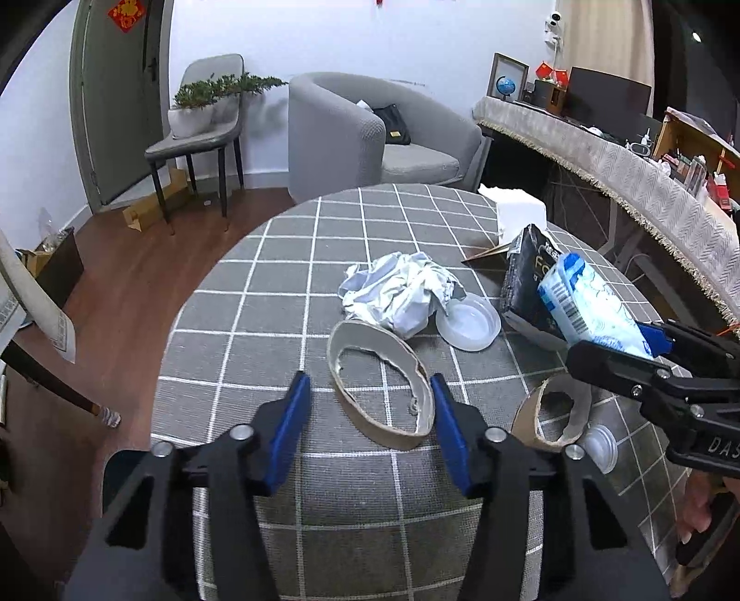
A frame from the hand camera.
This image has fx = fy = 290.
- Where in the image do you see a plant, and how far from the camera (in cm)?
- (x=204, y=125), 91 cm
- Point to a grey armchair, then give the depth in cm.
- (x=370, y=130), 65 cm
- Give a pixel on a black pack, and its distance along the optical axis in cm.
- (x=527, y=278), 15 cm
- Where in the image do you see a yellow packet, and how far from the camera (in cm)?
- Yellow packet not found
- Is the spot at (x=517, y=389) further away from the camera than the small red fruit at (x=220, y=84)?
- Not in view
